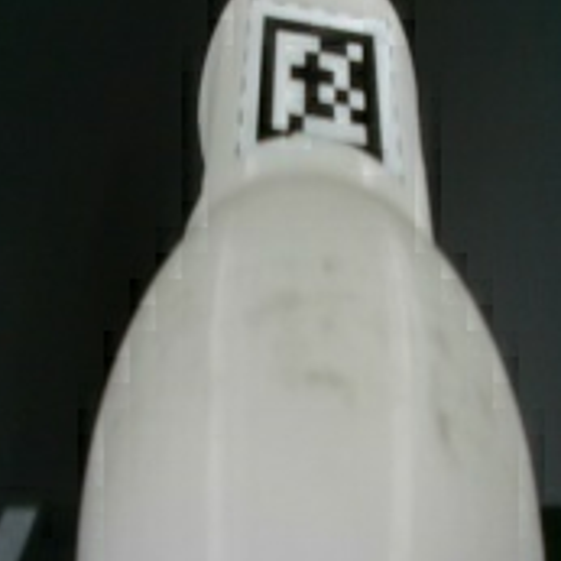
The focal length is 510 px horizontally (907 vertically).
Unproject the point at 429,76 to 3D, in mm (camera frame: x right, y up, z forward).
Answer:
(72, 55, 249)

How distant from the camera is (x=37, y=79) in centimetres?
20.8

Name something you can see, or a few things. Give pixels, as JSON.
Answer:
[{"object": "bulb", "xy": [303, 371]}]

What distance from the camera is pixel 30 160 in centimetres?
19.8

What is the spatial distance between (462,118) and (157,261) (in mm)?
148

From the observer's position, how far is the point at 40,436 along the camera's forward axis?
172 millimetres

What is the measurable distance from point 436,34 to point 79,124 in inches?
6.73

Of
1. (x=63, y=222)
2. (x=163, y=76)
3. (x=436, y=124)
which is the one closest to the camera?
(x=63, y=222)

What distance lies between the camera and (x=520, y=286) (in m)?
0.226

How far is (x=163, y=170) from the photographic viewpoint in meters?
0.208

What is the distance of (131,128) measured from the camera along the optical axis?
21.0 centimetres

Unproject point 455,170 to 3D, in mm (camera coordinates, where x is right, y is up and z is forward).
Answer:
(80, 28, 237)

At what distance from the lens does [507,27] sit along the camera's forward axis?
269 mm

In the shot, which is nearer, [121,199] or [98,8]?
[121,199]

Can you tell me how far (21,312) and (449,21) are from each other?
0.212m

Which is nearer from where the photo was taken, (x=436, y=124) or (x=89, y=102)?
(x=89, y=102)

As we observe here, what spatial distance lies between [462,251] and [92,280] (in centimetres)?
15.3

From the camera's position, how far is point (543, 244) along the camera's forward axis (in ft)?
0.769
